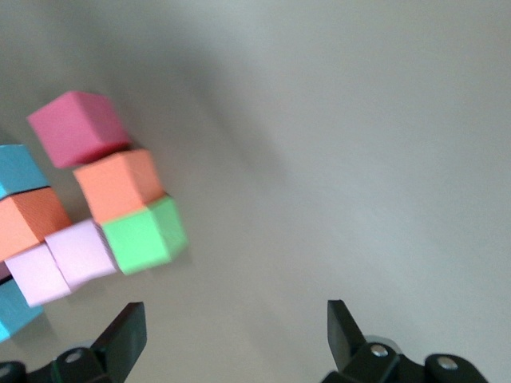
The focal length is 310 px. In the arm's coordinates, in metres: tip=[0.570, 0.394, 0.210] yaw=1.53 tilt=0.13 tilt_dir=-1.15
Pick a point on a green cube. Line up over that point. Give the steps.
Green cube: pixel (145, 236)
Spot straight below the gripper: (268, 210)
Gap right in the picture ≈ -0.127 m
Gap up in the picture ≈ -0.015 m
Picture right, in the arm's axes = (cos(yaw), sin(yaw)) = (cos(1.53), sin(1.53)) = (0.041, 0.999)
Picture up, in the arm's axes = (-sin(yaw), cos(yaw)) = (-0.999, 0.041)
Move = gap right × picture right + gap up × picture up = -0.127 × (0.041, 0.999) + (-0.015) × (-0.999, 0.041) = (0.010, -0.127) m
Goal = tip + move = (0.570, 0.394) + (0.010, -0.127) = (0.580, 0.267) m
Length of the move = √(0.010² + (-0.127)²) = 0.127 m
Lined up to begin with (within 0.02 m)? 0.127 ≥ 0.02, so no
